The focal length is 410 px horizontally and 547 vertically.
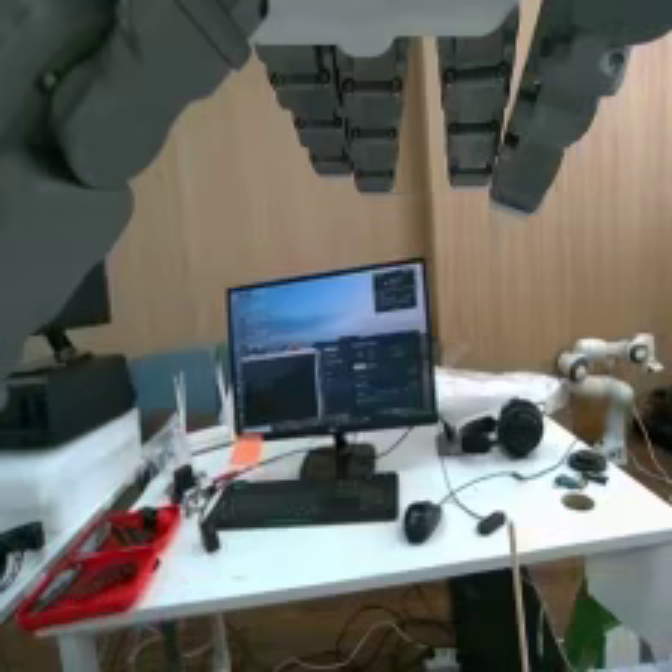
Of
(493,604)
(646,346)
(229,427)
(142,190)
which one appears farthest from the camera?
(142,190)

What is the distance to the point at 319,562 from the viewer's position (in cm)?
77.3

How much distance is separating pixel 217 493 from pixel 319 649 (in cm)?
88.9

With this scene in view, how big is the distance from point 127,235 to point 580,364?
2.90 m

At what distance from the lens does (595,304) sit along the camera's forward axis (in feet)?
8.64

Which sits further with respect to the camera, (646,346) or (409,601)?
(646,346)

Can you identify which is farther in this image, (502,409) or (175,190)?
(175,190)

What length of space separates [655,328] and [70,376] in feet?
10.58

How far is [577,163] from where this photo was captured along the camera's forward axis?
2.54 m

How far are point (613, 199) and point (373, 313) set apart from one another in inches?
91.26

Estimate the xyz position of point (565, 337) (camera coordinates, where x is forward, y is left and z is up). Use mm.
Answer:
(2625, -1445, -14)

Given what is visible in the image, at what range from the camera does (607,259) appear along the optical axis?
261.8 centimetres

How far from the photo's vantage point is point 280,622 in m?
1.78

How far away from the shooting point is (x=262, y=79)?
8.548 feet

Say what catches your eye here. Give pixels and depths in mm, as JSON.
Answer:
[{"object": "desk", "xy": [322, 568], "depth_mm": 760}]

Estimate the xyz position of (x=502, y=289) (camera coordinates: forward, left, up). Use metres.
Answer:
(2.565, -1.013, 0.212)

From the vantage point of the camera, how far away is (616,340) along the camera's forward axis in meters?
2.67

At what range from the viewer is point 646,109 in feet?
8.36
